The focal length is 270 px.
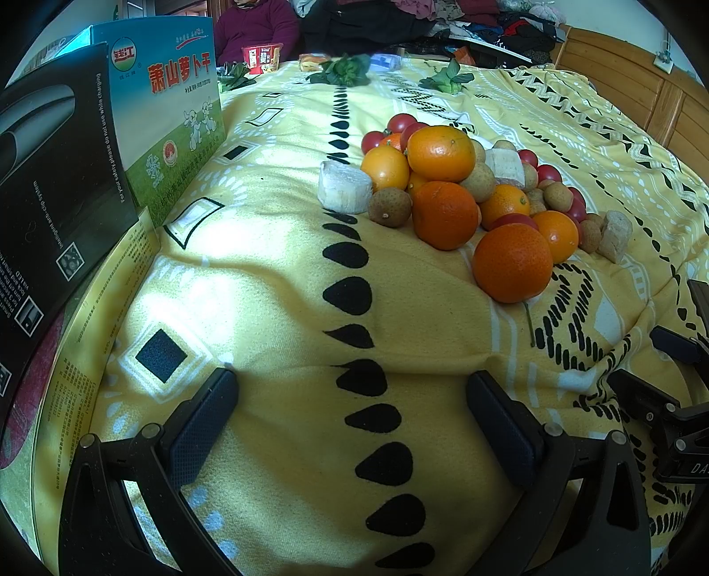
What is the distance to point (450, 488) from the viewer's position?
0.065 metres

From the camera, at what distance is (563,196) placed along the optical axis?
0.496ft

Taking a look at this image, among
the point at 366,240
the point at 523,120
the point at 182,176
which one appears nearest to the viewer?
the point at 366,240

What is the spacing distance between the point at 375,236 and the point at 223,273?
0.235ft

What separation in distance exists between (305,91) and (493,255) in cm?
39.0

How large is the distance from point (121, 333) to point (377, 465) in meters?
0.122

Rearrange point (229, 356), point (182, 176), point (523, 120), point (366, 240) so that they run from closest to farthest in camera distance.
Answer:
point (229, 356) < point (366, 240) < point (182, 176) < point (523, 120)

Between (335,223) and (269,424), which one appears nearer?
(269,424)

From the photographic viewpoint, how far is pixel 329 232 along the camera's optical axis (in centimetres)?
11.6

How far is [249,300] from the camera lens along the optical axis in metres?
0.094

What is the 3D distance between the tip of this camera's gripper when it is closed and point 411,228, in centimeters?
8.1

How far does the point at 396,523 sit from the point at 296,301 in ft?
0.267

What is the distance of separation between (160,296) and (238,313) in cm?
4.3

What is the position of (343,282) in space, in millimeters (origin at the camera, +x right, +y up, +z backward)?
(-4, 5, -103)

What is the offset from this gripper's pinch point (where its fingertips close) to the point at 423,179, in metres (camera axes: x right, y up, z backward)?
(0.042, 0.105, -0.019)

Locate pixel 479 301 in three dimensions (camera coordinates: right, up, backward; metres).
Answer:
(0.056, -0.002, -0.112)

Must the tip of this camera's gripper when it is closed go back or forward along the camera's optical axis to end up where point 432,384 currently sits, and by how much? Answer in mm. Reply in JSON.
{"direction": "back", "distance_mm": 40}

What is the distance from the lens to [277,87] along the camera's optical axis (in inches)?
16.10

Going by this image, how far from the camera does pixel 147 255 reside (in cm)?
11.7

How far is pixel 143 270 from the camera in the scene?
114 mm

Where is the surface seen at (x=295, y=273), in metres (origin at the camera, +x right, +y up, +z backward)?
(-0.023, 0.009, -0.105)

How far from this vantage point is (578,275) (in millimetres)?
129

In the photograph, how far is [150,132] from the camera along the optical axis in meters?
0.115

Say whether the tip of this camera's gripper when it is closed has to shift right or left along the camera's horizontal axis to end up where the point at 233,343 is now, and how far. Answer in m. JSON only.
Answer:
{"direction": "left", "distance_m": 0.042}

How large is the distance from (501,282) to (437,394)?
56 mm

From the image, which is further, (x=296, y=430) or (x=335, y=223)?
(x=335, y=223)

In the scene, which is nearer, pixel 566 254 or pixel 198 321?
pixel 198 321
